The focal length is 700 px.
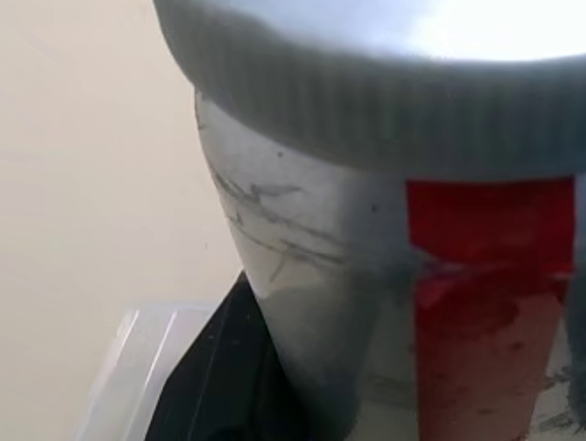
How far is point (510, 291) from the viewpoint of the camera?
0.062m

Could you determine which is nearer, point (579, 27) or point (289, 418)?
point (579, 27)

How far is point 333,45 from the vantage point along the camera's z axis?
0.048 meters

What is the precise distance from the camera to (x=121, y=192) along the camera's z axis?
1.199ft

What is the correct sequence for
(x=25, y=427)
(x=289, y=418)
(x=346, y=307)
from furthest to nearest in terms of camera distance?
1. (x=25, y=427)
2. (x=289, y=418)
3. (x=346, y=307)

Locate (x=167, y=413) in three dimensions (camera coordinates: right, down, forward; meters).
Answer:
(-0.015, 0.023, 0.086)

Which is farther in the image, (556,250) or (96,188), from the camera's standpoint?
(96,188)

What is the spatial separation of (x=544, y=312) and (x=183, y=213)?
0.297m

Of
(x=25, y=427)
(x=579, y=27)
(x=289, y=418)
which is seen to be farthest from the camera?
(x=25, y=427)

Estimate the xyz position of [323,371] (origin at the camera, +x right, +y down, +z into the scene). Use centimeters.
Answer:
(0.4, 1.8, 8.2)

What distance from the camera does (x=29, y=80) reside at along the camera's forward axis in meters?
0.443

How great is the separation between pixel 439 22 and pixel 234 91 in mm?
17

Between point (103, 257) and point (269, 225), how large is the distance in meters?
0.282

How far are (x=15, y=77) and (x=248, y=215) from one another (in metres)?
0.419

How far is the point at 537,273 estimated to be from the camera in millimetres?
60

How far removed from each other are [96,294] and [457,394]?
0.270 m

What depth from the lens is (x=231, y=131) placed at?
64 mm

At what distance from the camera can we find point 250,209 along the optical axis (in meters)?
0.069

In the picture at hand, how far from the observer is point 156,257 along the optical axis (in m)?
0.333

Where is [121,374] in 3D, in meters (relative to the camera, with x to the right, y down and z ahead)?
(-0.067, 0.062, 0.290)

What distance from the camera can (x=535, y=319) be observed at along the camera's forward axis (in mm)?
64

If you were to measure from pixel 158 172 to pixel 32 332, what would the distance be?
0.335 ft

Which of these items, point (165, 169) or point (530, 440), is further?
point (165, 169)
